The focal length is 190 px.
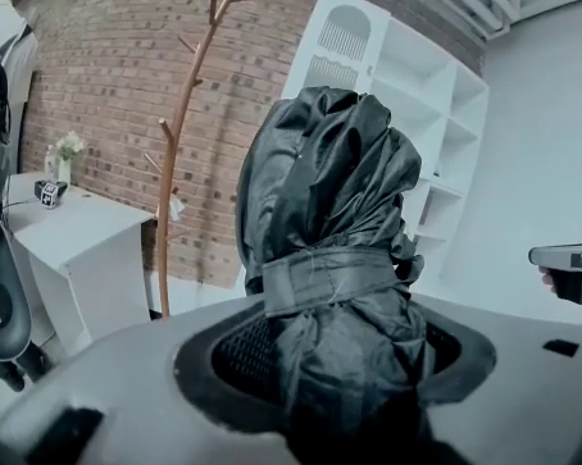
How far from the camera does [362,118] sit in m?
0.074

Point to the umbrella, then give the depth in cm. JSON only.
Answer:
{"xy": [330, 244], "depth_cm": 8.3}

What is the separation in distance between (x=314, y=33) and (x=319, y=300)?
82.6 cm

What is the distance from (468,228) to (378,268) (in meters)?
1.467

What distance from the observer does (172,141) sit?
1.724ft

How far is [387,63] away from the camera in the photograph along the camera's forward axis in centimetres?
68.2

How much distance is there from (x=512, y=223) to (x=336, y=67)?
127.8 cm

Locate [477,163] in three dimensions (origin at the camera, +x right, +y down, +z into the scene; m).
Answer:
(1.284, -0.446, 0.900)

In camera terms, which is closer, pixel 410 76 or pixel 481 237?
pixel 410 76

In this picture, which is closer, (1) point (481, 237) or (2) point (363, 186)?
(2) point (363, 186)

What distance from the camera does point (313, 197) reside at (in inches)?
3.11

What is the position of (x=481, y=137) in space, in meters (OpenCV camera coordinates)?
(0.967, -0.465, 0.617)

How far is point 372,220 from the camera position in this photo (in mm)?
83

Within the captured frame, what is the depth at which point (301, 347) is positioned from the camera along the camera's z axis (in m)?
0.074

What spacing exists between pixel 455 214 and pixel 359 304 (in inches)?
42.97

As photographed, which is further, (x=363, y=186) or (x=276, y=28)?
(x=276, y=28)

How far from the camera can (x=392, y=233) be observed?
0.284 ft

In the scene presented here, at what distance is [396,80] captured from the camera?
2.348ft
